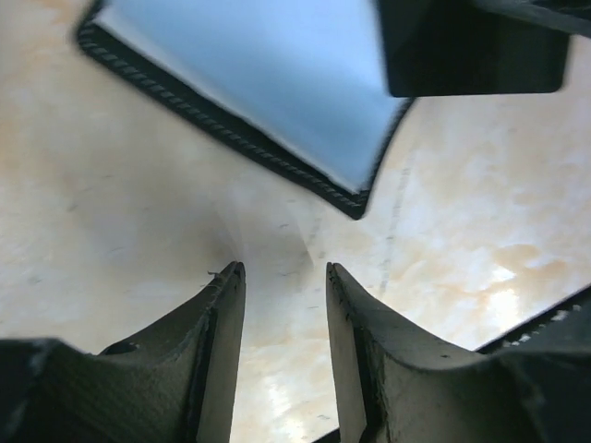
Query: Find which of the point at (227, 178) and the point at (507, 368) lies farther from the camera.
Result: the point at (227, 178)
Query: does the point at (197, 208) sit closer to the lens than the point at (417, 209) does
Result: yes
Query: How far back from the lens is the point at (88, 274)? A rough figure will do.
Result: about 137 millimeters
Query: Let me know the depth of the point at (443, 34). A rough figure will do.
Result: about 125 millimeters
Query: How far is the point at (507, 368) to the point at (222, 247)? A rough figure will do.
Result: about 124 millimeters
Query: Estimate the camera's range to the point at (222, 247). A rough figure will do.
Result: about 149 millimeters
